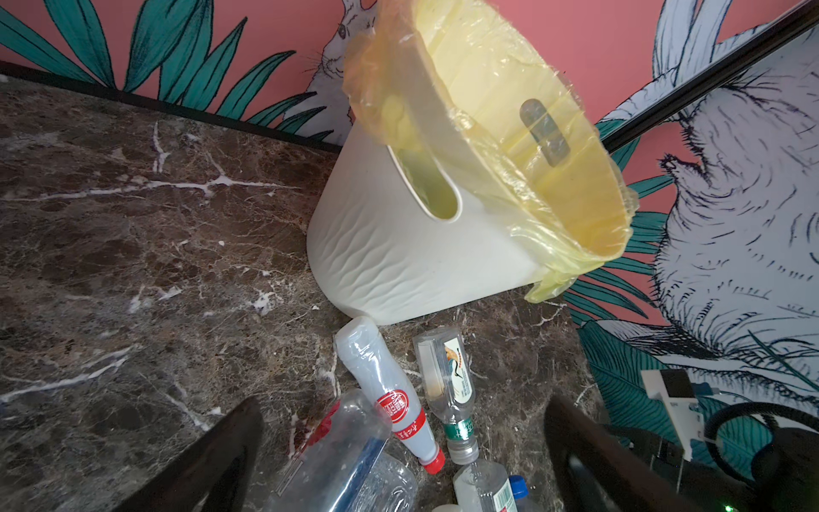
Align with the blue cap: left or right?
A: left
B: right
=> B: right
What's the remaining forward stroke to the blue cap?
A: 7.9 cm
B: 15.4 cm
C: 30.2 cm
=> B: 15.4 cm
